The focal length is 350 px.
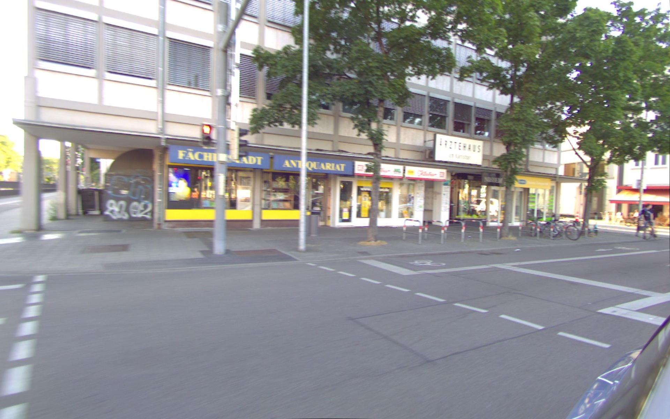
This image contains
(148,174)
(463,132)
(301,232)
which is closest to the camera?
(301,232)

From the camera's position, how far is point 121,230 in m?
11.5

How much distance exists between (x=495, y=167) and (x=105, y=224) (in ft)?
59.0

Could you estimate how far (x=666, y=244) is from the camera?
15.1 m

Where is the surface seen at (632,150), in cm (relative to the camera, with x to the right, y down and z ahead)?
(1599, -280, 1837)

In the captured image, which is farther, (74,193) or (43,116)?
(74,193)

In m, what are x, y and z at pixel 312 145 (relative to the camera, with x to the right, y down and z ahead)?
(-0.77, -2.55, 15.28)

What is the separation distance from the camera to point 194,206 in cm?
1550

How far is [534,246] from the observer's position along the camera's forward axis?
1305 cm

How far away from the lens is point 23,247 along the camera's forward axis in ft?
27.7

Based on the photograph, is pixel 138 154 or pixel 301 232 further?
pixel 138 154

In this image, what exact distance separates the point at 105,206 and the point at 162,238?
5842mm

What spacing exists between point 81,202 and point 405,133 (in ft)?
54.3

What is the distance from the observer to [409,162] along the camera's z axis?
15.8m

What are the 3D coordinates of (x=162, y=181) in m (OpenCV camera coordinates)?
(-6.05, -0.85, 12.45)

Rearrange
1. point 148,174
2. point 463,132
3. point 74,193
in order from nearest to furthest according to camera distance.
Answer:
point 148,174 → point 74,193 → point 463,132

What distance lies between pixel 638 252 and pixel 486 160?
9422mm

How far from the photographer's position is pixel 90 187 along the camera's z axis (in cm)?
1757

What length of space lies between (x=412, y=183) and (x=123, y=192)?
13.8 metres

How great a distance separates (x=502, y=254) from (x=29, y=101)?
15.3m

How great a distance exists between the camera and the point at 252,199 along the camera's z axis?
14017 millimetres

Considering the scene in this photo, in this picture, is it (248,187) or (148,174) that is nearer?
(248,187)

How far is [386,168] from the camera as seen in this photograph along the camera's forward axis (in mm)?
15188
